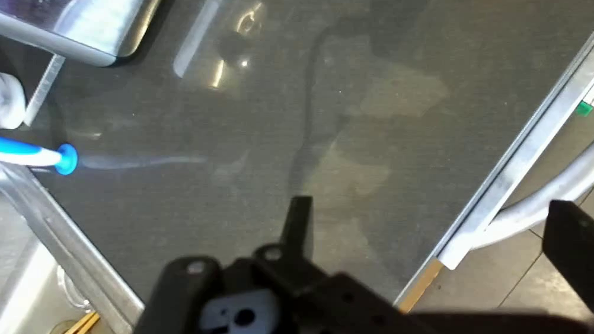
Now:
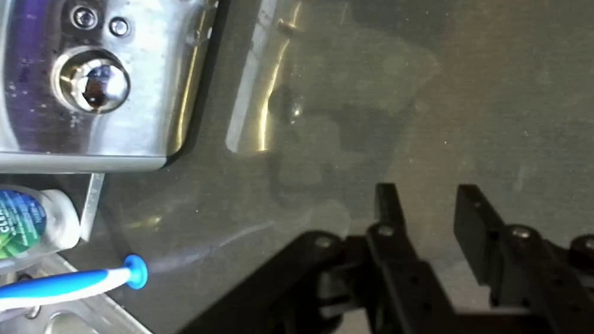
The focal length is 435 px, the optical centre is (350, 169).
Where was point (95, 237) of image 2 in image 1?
[37, 127]
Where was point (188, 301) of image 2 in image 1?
[107, 191]
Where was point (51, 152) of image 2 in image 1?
[17, 17]
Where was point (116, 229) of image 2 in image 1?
[58, 120]
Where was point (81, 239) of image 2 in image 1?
[23, 123]
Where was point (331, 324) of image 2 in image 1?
on the gripper
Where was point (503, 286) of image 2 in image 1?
on the gripper
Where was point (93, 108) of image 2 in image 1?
out of view
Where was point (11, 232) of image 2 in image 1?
out of view
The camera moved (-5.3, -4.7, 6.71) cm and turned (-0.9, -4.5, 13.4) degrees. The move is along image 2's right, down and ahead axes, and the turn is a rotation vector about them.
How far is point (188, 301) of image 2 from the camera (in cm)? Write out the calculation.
In image 1: (107, 191)
Lens distortion: small
Corrected for the turn = (107, 191) rotated by (0.9, 4.5, -13.4) degrees = (160, 233)
Shift in y = 233 - 301 = -68 px
Pixels from centre = 233 - 169 = 64 px
Depth = (focal length × move down - pixels from centre × move ahead) / shift = (435 × (-4.7) - 64 × 6.71) / (-68) = (-2044.5 - 429.44) / (-68) = -2473.94 / (-68) = 36.4 cm
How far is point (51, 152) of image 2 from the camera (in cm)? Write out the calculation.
In image 1: (17, 17)
Lens distortion: small
Corrected for the turn = (17, 17) rotated by (0.9, 4.5, -13.4) degrees = (42, 92)
Shift in y = 92 - 152 = -60 px
Pixels from centre = 92 - 169 = -77 px
Depth = (focal length × move down - pixels from centre × move ahead) / shift = (435 × (-4.7) - (-77) × 6.71) / (-60) = (-2044.5 - (-516.67)) / (-60) = -1527.83 / (-60) = 25.5 cm
